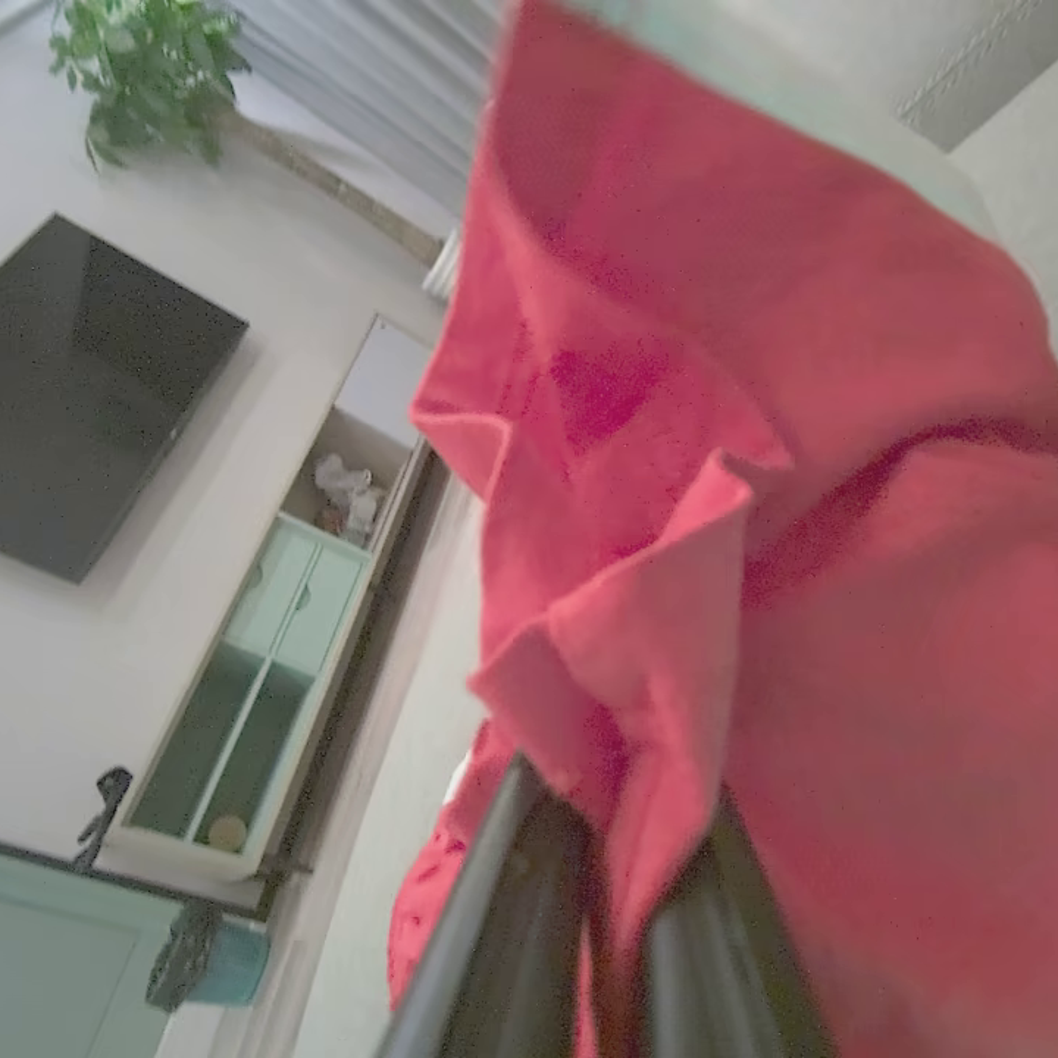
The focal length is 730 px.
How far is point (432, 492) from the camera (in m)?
2.823
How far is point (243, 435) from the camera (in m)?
2.628
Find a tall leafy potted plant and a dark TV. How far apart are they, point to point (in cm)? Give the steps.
Tall leafy potted plant: pixel (146, 53), depth ≈ 258.5 cm
Dark TV: pixel (9, 438), depth ≈ 208.9 cm
Difference in the image plane ≈ 153.6 cm
Depth difference = 258.5 − 208.9 = 49.6 cm
Straight-line distance = √(difference in the image plane² + depth difference²) = √(153.6² + 49.6²) = 161.4 cm
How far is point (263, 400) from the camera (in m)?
2.734
